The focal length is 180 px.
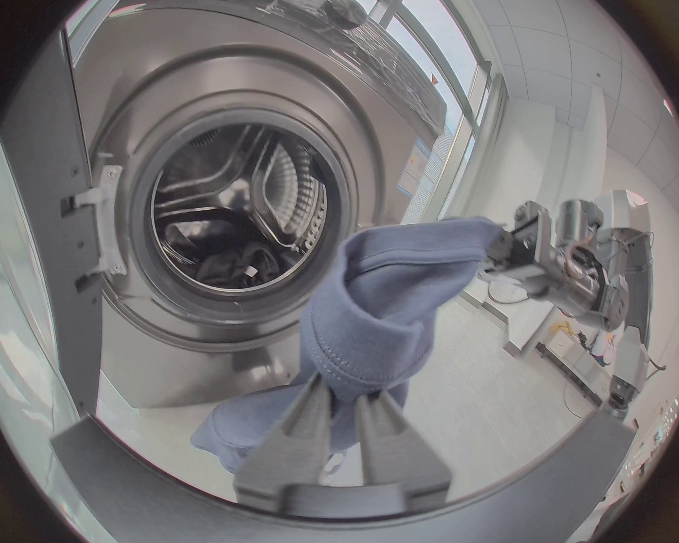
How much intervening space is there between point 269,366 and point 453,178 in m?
2.151

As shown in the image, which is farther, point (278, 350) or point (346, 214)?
point (278, 350)

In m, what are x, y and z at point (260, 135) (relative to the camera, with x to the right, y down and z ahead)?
(-0.201, -0.346, 0.382)

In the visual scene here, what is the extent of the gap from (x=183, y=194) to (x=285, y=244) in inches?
13.27

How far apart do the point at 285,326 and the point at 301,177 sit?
0.428 m

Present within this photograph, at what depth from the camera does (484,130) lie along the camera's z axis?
1.385 meters

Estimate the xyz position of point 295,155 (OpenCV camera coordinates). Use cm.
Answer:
(-12.3, -32.8, 46.3)

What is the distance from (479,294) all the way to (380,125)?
2.209 m

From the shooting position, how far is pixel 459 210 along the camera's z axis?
1706 mm

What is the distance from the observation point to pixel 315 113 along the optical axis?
0.623ft

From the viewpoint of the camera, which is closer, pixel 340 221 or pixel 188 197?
pixel 340 221

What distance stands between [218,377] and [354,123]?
52.9cm

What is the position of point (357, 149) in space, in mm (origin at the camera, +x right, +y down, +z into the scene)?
(28, -184, 246)

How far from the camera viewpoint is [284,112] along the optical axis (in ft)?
0.552

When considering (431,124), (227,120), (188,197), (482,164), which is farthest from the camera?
(482,164)

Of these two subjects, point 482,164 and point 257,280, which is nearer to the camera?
point 257,280

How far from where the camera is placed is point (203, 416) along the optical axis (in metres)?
0.312

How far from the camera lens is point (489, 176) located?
1557 millimetres

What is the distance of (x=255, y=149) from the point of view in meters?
0.388

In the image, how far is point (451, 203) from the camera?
176.3 centimetres

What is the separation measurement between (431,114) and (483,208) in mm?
2043

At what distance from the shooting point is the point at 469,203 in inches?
68.60

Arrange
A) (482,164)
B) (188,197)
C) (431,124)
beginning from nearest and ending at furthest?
1. (431,124)
2. (188,197)
3. (482,164)
